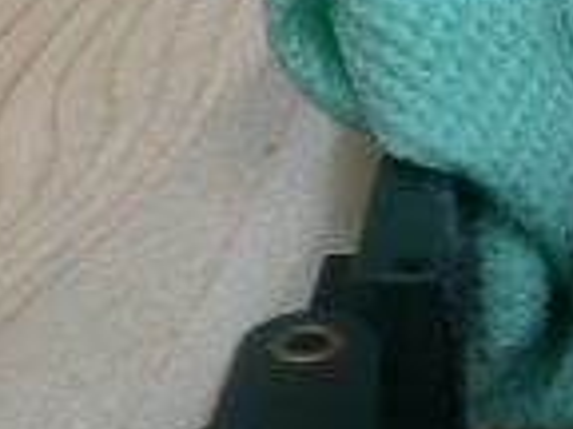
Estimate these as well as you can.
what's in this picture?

a close-up of a black gripper part with a brass-coloured ring, next to a bunched teal green cloth on a light wood-grain surface.

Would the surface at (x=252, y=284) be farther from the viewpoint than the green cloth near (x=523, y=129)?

yep

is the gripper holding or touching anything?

it looks like it's touching a teal green textured cloth.

